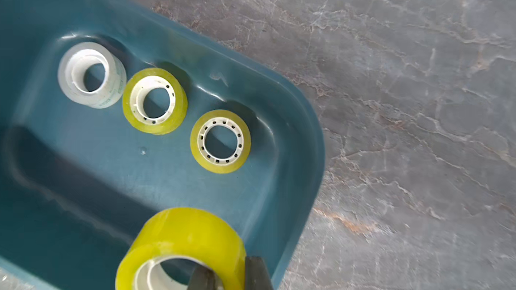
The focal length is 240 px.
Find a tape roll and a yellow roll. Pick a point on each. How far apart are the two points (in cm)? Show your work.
Tape roll: at (86, 54), depth ≈ 19.7 cm
Yellow roll: at (154, 78), depth ≈ 19.3 cm
Gap across the image ≈ 5.9 cm
Depth gap = 19.7 - 19.3 = 0.4 cm
Straight-line distance = √(gap across the image² + depth gap²) = √(5.9² + 0.4²) = 5.9 cm
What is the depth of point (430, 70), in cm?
20.4
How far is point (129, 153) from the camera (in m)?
0.207
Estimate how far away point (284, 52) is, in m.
0.208
